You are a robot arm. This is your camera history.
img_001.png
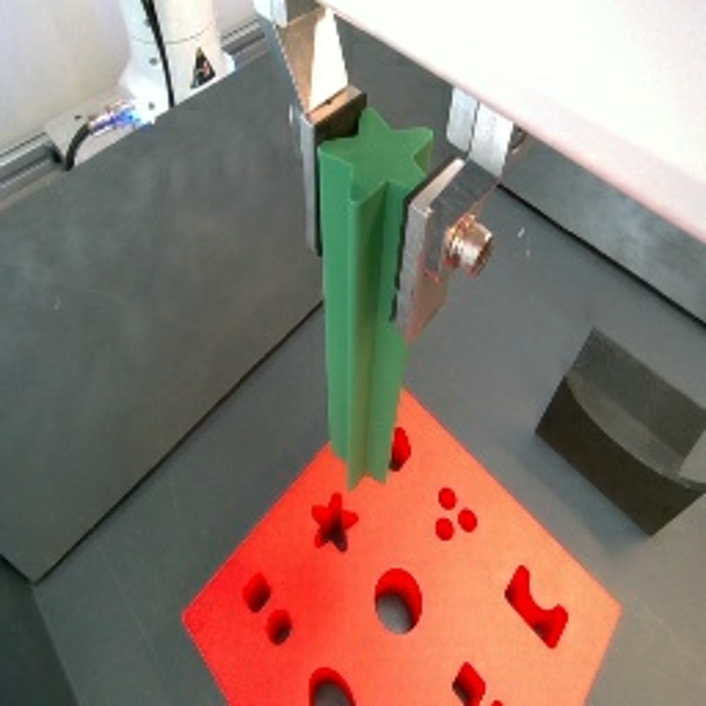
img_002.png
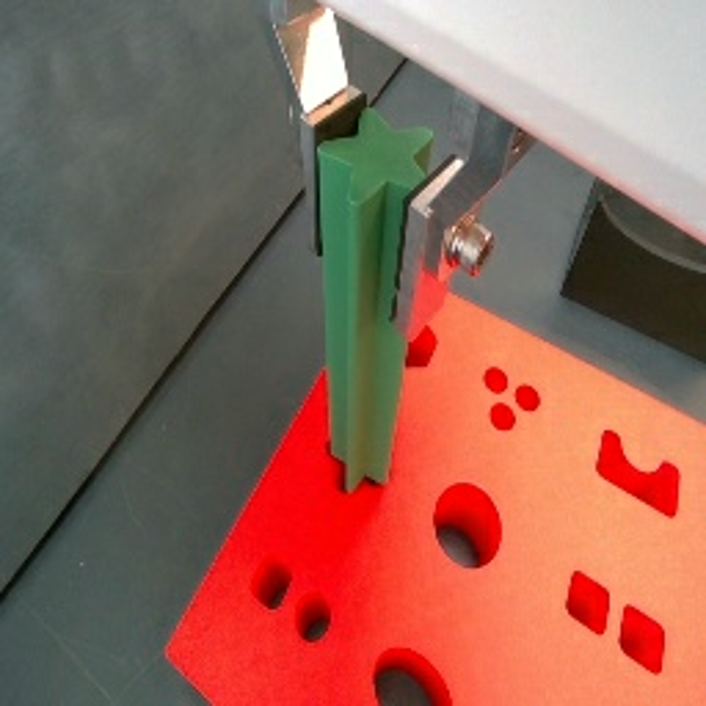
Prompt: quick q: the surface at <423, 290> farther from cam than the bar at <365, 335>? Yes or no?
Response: no

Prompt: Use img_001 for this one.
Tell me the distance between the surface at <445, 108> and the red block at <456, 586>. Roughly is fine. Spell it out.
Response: forty-eight centimetres

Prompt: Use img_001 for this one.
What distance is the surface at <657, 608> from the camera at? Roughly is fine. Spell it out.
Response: thirty-six centimetres

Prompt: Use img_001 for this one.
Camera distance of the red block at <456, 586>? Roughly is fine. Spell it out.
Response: thirty-two centimetres

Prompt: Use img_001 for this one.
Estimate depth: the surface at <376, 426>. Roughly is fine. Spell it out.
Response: twenty centimetres

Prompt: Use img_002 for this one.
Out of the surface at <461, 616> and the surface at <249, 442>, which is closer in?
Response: the surface at <461, 616>

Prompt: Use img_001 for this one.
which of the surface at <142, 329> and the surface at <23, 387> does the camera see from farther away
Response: the surface at <142, 329>

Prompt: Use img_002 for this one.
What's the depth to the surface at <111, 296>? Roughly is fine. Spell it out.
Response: thirty-one centimetres

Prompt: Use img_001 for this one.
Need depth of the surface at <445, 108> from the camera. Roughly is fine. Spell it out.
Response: sixty centimetres

